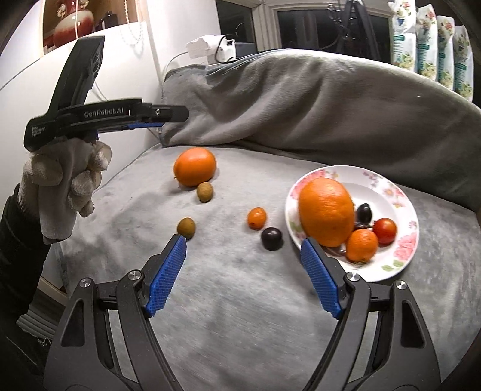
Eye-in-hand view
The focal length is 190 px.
Operator: Using a camera-centered coordinate system with x right, y up, z forward, where is the dark grape, in mm?
Robot: 149, -27, 190
Operator: quick one: x, y, z of the dark plum from the camera in mm? axes x right, y up, z forward.
Robot: 32, -53, 197
